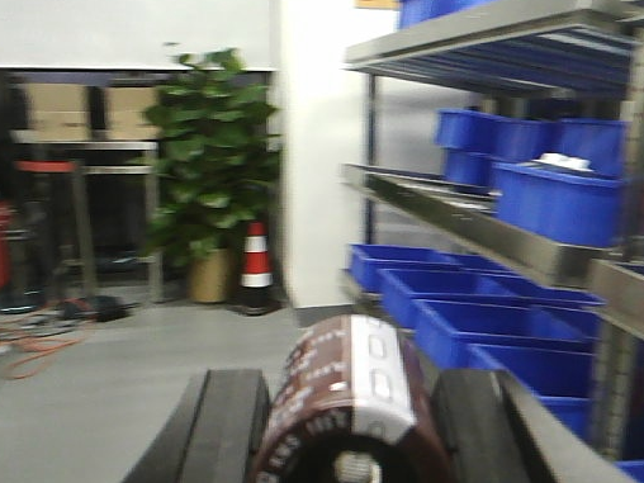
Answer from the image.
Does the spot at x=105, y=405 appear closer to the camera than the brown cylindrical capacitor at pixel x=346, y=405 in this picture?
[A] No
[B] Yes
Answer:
A
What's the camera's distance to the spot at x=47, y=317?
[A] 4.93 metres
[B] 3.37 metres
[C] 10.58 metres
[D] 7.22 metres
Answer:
B
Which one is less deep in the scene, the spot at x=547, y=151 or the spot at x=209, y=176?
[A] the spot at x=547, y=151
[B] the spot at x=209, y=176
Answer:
A
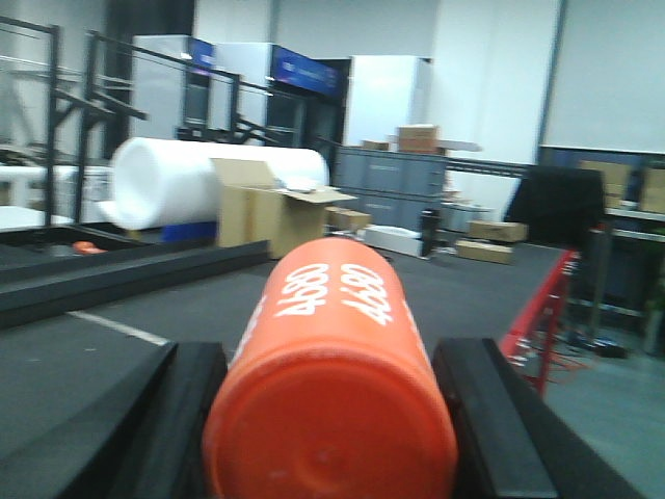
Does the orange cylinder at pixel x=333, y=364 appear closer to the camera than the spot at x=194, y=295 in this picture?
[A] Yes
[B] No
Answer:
A
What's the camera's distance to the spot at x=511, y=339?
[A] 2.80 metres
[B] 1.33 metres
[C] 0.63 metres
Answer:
B
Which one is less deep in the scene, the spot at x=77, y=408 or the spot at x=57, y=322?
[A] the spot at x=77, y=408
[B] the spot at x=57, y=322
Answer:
A
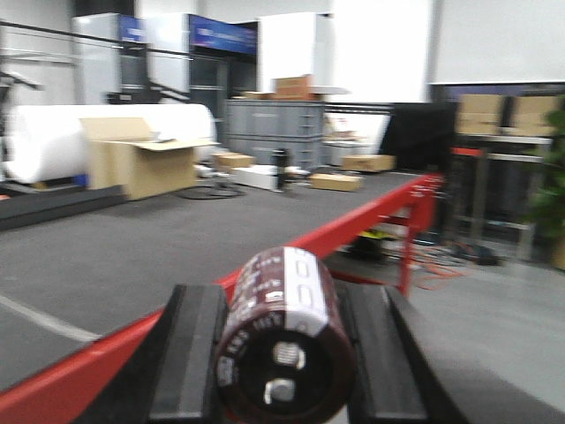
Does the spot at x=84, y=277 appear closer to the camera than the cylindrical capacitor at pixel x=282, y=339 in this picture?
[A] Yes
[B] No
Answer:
B
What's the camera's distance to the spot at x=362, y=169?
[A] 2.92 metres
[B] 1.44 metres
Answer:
A
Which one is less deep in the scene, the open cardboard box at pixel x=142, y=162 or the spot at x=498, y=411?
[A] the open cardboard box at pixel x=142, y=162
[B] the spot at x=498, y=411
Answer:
B
